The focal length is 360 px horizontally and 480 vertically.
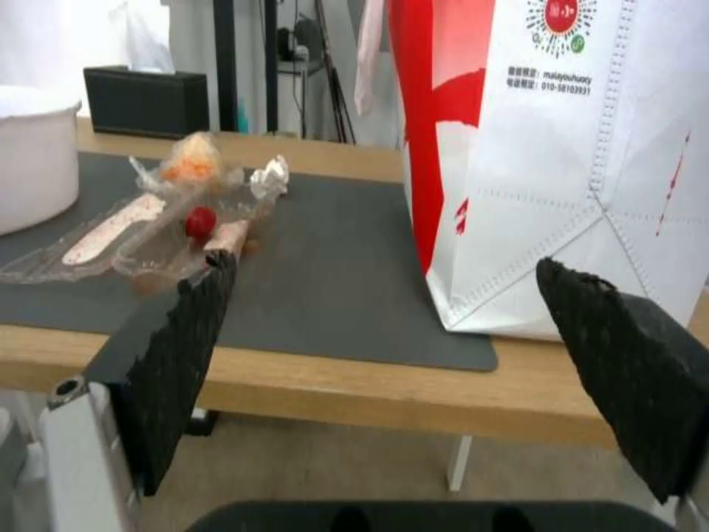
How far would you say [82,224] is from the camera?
16.01 inches

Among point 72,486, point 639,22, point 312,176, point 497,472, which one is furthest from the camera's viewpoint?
point 497,472

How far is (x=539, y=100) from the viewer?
0.266 metres

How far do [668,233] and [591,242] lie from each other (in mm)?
56

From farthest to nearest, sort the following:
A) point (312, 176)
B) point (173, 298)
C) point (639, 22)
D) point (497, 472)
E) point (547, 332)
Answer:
point (497, 472), point (312, 176), point (547, 332), point (639, 22), point (173, 298)

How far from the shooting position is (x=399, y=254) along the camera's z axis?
44.3 centimetres

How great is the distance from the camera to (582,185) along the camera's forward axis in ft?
0.902

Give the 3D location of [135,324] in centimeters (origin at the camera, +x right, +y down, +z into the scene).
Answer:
(-5.6, 1.1, 9.1)

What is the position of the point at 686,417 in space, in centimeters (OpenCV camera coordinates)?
(6.8, 2.3, 7.4)

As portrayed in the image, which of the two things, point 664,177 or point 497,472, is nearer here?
point 664,177

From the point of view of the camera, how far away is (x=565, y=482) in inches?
46.22

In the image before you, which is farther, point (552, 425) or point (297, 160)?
point (297, 160)

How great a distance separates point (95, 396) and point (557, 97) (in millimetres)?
300

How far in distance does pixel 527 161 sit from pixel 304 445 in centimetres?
103.6

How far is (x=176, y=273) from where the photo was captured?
32.5cm

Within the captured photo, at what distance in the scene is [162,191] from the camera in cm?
48.4

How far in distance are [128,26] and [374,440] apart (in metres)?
1.071

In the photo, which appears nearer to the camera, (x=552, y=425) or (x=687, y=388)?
(x=687, y=388)

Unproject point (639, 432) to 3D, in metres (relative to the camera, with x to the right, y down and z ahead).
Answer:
(0.066, 0.029, 0.083)

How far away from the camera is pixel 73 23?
0.802 m

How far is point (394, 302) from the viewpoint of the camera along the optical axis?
0.360 metres

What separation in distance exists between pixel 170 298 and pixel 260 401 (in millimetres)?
178

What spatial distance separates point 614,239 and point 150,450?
0.325 meters
